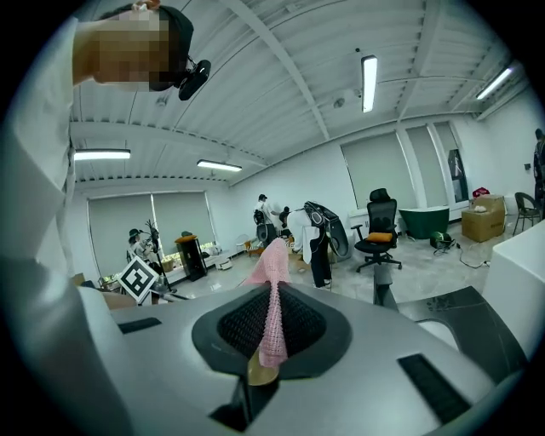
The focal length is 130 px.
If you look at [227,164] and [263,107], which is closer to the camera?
[263,107]

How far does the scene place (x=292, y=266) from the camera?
261.6 centimetres

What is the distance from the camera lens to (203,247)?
3.602 m

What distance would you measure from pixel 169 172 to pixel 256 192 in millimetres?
2607

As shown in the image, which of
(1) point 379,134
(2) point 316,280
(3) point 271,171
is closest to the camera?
(2) point 316,280

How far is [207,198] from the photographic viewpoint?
3825 mm

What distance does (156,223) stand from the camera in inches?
102.44

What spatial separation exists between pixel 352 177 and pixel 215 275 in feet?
13.719

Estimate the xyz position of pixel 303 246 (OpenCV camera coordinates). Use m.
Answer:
(0.350, 0.344, 1.546)

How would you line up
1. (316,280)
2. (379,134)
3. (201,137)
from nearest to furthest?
(316,280)
(201,137)
(379,134)

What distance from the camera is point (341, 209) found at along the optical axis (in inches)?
119.59

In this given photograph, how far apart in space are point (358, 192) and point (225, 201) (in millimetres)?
4130

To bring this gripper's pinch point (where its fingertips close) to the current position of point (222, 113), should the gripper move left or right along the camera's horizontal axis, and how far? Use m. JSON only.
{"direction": "left", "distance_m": 0.808}

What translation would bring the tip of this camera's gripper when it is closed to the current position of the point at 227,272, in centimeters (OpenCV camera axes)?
(-119.2, 129.7, 289.3)

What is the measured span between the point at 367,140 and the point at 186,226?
539.5cm

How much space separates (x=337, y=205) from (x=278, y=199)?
1.675 m

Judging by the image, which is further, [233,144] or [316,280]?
[233,144]

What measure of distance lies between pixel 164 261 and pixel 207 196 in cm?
227.2

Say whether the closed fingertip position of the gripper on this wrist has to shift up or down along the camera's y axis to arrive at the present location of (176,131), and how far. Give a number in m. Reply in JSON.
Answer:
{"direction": "up", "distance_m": 1.495}

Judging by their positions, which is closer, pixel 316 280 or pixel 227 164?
pixel 316 280

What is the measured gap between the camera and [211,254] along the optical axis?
3.569 metres

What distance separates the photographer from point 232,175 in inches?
163.07

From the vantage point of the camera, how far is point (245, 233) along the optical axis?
4.536 metres

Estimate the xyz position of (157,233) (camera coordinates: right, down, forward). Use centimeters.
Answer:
(-255.2, 32.4, 218.5)

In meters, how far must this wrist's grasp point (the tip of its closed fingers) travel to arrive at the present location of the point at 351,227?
2.076

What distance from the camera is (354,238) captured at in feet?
7.678

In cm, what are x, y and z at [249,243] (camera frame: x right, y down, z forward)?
(-80.9, 75.6, 388.4)
